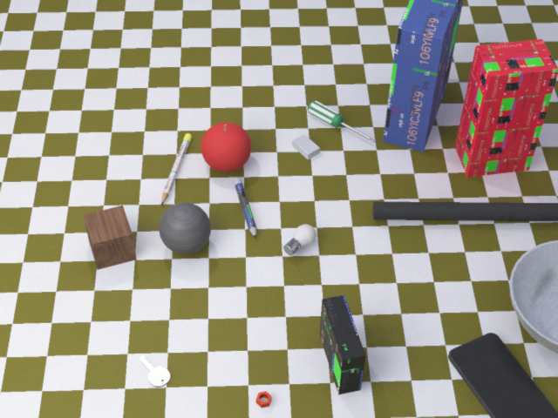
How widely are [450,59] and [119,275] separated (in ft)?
1.889

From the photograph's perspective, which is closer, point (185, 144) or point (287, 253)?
point (287, 253)

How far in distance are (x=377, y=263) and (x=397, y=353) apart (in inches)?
5.47

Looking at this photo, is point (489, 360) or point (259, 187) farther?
point (259, 187)

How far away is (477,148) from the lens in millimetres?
1307

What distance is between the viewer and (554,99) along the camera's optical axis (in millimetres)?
1460

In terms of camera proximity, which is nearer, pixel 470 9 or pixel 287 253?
pixel 287 253

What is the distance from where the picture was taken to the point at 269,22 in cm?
157.7

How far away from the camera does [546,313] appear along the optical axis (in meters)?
1.192

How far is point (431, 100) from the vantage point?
1.308m

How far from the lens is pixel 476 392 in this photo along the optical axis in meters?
1.113

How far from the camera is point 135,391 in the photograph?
3.666ft

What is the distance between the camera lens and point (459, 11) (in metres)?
1.343

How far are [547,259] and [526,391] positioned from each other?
0.181 metres

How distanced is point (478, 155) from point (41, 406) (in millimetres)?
658

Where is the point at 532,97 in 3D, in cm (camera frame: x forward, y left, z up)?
(125.0, -32.9, 14.5)

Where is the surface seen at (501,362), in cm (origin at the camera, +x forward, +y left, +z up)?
(113.9, -26.4, -18.2)
